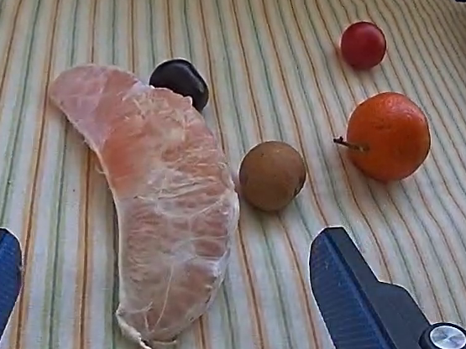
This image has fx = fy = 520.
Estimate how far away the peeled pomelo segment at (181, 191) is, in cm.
16.2
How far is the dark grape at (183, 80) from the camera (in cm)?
20.8
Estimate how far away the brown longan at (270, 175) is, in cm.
19.2
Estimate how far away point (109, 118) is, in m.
0.178
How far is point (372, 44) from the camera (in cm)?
25.1
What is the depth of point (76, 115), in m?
0.184
